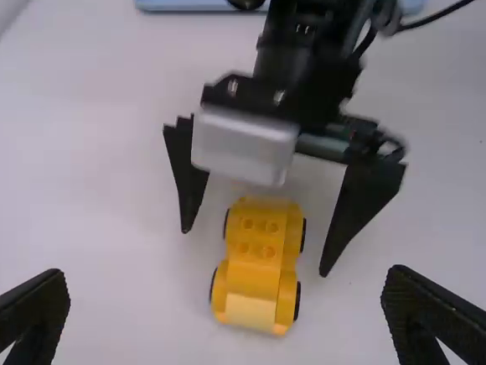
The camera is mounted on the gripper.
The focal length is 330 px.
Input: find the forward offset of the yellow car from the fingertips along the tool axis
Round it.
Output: 8 cm
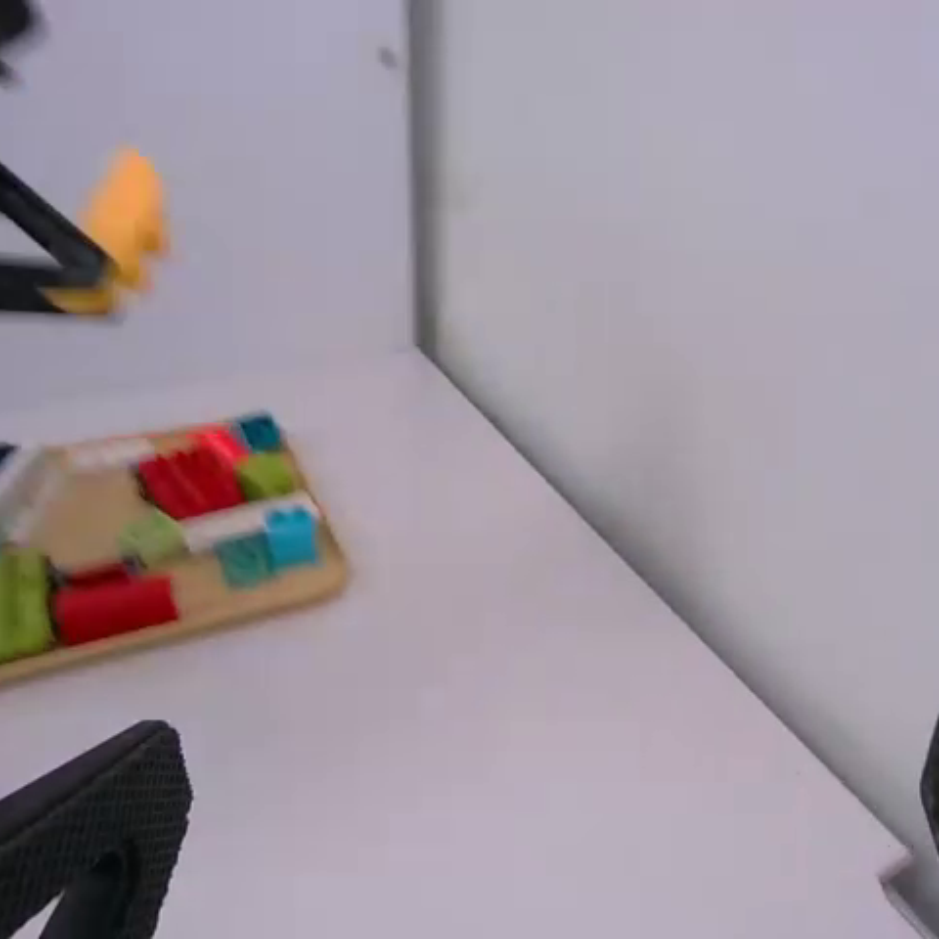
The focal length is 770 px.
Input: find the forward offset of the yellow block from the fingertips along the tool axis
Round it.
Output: 24 cm
